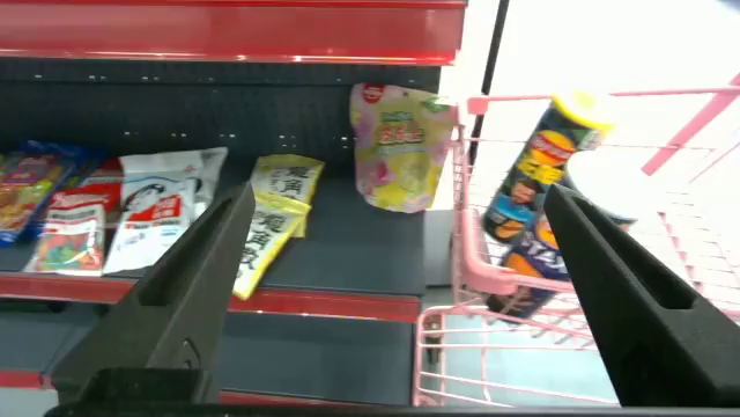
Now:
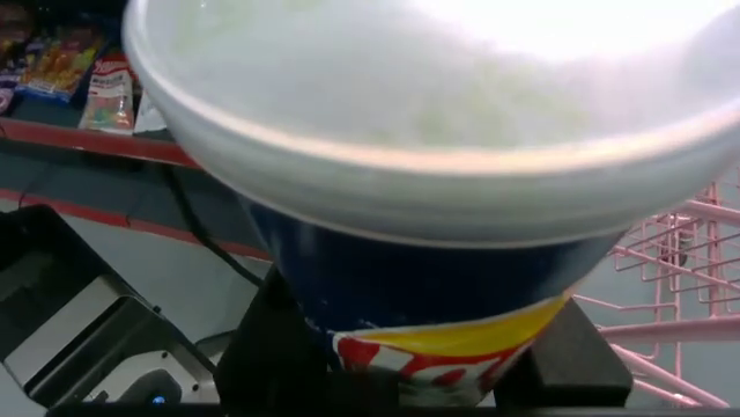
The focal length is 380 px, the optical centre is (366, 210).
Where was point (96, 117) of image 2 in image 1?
[52, 258]
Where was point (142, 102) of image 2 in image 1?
[119, 237]
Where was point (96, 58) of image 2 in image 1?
[54, 190]
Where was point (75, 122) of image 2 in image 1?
[21, 265]
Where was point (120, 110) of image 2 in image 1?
[88, 248]
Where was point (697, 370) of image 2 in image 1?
out of view
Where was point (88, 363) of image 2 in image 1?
out of view
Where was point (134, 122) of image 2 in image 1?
[105, 260]
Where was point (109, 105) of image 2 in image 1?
[71, 244]
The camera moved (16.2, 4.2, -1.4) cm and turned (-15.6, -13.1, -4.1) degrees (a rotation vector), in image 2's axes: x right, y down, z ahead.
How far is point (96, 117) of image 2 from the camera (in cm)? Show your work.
Match in image 1: (52, 258)
Lens distortion: small
With the camera's turn undone = (52, 258) rotated by (15.6, 13.1, 4.1) degrees = (176, 137)
Shift in x = 176 - 96 = 80 px
Pixels from centre = 176 - 366 = -190 px
Depth = (focal length · move right - pixels from centre · move ahead) / shift = (380 · 16.2 - (-190) · (-1.4)) / 80 = (6156 - 266) / 80 = 5890 / 80 = 73.6 cm
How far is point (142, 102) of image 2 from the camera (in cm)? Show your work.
Match in image 1: (119, 237)
Lens distortion: small
With the camera's turn undone = (119, 237) rotated by (15.6, 13.1, 4.1) degrees = (227, 121)
Shift in x = 227 - 142 = 85 px
Pixels from centre = 227 - 366 = -139 px
Depth = (focal length · move right - pixels from centre · move ahead) / shift = (380 · 16.2 - (-139) · (-1.4)) / 85 = (6156 - 194.6) / 85 = 5961.4 / 85 = 70.1 cm
